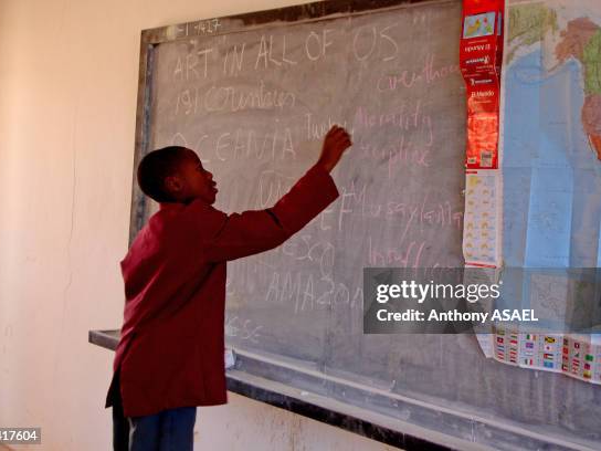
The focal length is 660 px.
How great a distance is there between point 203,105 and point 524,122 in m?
1.33

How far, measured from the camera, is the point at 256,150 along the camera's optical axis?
2391 mm

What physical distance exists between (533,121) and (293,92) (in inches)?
34.6

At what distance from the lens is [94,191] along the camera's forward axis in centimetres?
322

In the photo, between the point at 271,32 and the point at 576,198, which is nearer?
the point at 576,198

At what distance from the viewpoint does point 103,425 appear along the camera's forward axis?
3163 mm

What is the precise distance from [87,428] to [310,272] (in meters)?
1.73

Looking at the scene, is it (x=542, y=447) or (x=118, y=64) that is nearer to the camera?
(x=542, y=447)

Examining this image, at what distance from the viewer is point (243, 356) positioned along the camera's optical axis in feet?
7.81

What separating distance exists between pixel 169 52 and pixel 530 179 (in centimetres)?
168

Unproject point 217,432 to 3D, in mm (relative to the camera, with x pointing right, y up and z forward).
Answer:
(-329, -818, 2622)

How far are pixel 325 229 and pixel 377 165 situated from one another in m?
0.29

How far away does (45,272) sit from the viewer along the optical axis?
359cm

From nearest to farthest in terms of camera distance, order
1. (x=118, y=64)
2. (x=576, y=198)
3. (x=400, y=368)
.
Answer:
(x=576, y=198), (x=400, y=368), (x=118, y=64)

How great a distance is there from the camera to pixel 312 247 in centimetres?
221

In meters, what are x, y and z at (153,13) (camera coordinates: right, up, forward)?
(-0.65, 0.93, 2.91)

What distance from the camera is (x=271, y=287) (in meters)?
2.34

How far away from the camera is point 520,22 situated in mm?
1685

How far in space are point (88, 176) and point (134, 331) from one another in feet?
5.35

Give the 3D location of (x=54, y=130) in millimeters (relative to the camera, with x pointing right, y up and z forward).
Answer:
(-1307, 502, 3532)

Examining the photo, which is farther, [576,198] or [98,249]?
[98,249]

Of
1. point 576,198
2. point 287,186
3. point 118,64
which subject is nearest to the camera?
point 576,198

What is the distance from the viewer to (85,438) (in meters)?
3.27
